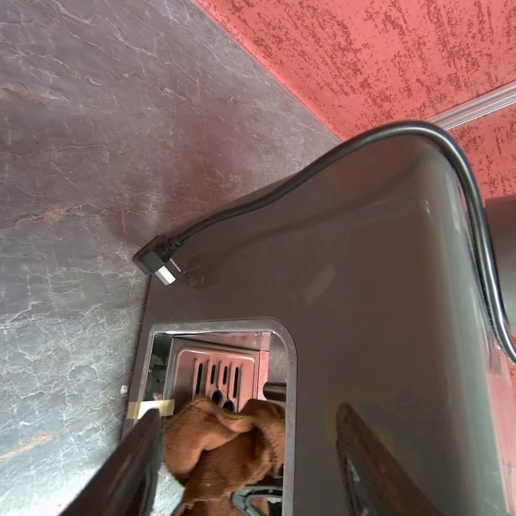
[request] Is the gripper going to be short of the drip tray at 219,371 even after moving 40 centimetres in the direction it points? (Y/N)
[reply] N
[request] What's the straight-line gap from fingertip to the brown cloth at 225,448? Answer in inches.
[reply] That's about 7.7 inches.
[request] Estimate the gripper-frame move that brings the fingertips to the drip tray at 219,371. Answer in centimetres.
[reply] In the tool frame, the offset from the fingertips to the drip tray at 219,371 is 3.2 centimetres left, 15.9 centimetres down and 16.7 centimetres forward.
